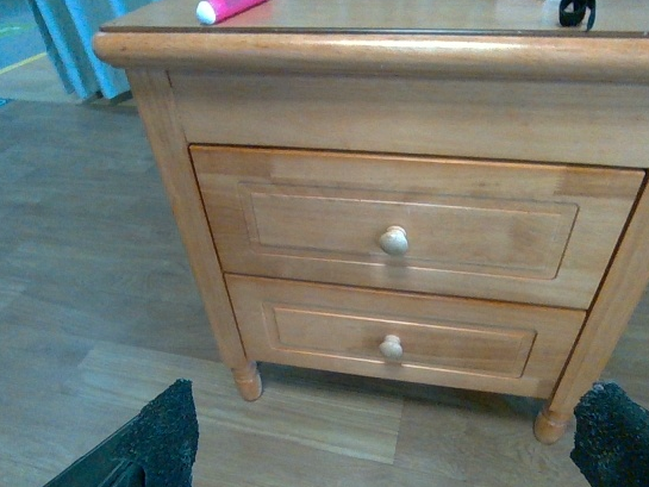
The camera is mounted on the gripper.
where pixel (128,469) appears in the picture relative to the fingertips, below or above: below
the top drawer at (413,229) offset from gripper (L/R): right by 5.4cm
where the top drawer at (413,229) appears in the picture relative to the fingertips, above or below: above
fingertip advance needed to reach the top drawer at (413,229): 31.4cm
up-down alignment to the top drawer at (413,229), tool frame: down by 9.6cm
